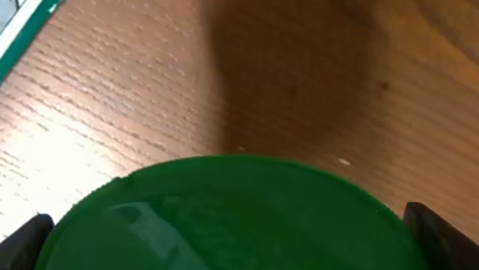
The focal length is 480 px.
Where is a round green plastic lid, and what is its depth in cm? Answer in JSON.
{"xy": [227, 251], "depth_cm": 7.5}
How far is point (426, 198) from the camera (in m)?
0.207
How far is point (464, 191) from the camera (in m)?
0.208
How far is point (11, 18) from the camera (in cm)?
17.2
